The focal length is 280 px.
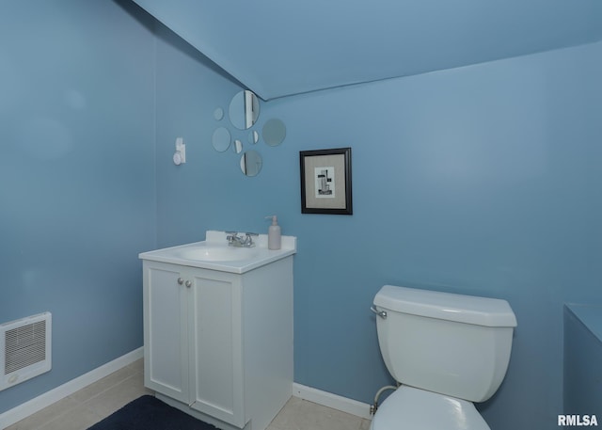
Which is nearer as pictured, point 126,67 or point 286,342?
point 286,342

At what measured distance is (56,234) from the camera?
162cm

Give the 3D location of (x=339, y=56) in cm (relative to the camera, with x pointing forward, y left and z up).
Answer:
(133, -18, 74)

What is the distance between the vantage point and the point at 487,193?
48.7 inches

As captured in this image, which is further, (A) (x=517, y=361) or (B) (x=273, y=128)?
(B) (x=273, y=128)

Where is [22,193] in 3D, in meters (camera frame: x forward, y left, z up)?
(1.48, 1.45, 0.11)

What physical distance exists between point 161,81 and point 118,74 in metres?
0.29

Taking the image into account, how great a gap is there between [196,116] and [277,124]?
69 cm

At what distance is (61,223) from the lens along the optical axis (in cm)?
164

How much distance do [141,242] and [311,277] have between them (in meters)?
1.35

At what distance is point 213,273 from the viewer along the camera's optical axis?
1.33 meters

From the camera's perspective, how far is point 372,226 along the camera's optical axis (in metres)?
1.46

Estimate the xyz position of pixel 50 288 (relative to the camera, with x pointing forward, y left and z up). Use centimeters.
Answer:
(160, 141, -41)

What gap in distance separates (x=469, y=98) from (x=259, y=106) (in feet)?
3.70

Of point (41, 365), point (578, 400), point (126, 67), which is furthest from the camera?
point (126, 67)

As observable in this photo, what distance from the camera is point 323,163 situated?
156 cm

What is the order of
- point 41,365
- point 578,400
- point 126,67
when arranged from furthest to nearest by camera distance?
1. point 126,67
2. point 41,365
3. point 578,400

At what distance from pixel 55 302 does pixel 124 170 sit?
90cm

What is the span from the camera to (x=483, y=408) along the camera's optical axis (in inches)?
50.1

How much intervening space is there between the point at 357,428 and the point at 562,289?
3.70ft

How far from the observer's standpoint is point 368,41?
1234 mm

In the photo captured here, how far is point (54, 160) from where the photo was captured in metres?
1.59
